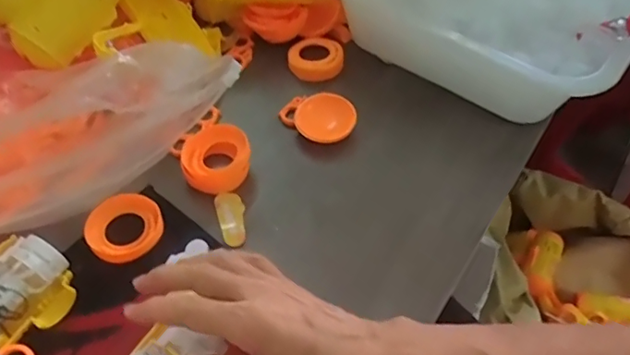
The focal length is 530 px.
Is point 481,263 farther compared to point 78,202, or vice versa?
point 481,263

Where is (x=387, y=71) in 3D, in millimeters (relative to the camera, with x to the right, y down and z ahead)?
(76, -111, 554)

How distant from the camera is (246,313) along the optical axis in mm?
286

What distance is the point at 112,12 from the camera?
19.15 inches

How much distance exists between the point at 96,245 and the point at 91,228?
0.014 meters

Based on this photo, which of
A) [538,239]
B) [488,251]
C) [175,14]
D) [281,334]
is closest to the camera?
[281,334]

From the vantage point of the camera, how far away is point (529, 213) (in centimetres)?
112.4

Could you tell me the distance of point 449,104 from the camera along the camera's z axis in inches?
20.95

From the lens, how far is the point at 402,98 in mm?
532

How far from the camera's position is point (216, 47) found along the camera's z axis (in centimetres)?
53.3

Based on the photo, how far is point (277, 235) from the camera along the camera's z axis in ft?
1.430

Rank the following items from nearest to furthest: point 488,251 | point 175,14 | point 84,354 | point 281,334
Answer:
point 281,334 → point 84,354 → point 175,14 → point 488,251

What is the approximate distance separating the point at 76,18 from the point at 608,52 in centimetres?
46.3

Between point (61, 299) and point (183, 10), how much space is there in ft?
1.016

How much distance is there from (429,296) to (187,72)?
0.264 metres

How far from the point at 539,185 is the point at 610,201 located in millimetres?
131

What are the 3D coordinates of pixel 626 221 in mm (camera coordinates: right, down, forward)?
(594, 84, 1005)

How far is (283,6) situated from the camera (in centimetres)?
55.1

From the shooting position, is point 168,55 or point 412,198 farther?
point 412,198

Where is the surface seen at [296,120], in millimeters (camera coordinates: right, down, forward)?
(-17, -53, 488)

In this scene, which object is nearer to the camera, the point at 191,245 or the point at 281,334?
the point at 281,334

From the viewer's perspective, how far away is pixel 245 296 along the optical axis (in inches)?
11.80

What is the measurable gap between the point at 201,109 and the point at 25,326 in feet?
0.646
